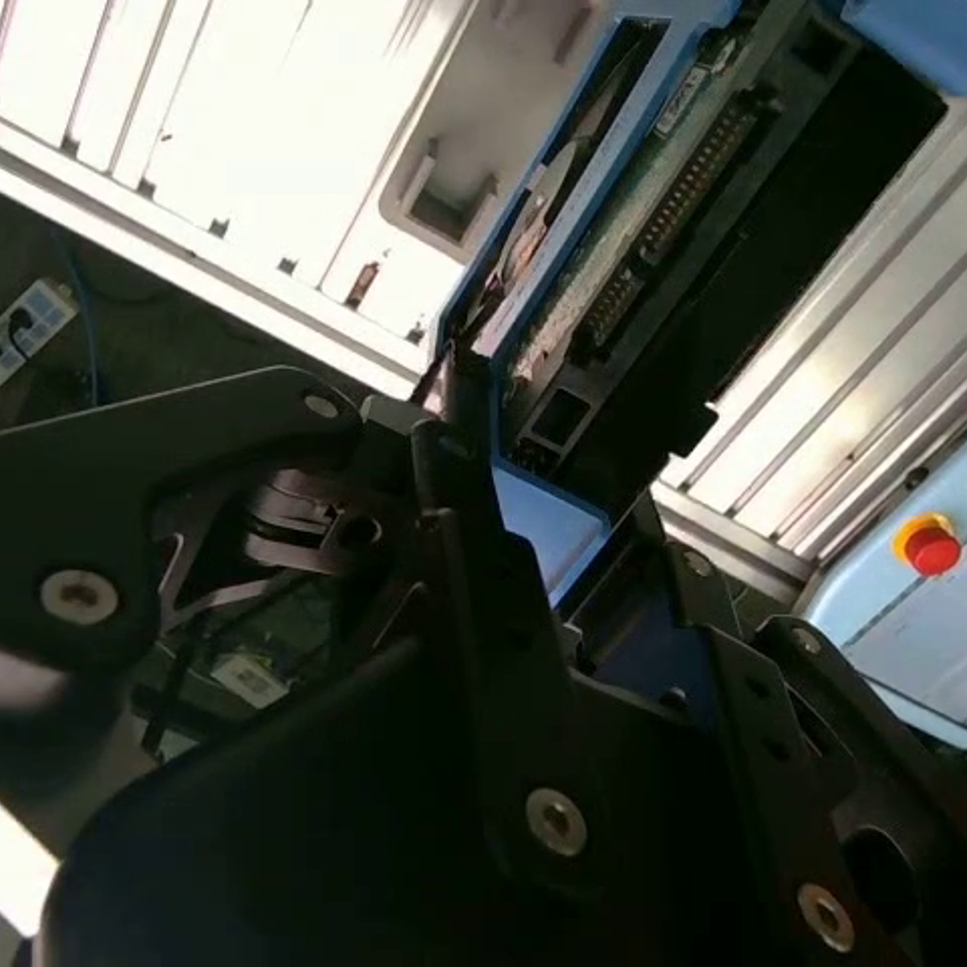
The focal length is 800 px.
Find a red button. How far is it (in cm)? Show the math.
Pixel: (933, 548)
Edges: (915, 533), (950, 568)
Size in the image = √((950 - 915)² + (568 - 533)²) = 49 px
Real size ≈ 3.0 cm
Depth = focal length × real size / size in the image = 800 × 3.0 / 49 = 49.0 cm
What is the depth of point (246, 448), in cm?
9.7
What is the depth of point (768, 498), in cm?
52.6
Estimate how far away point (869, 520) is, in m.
0.53
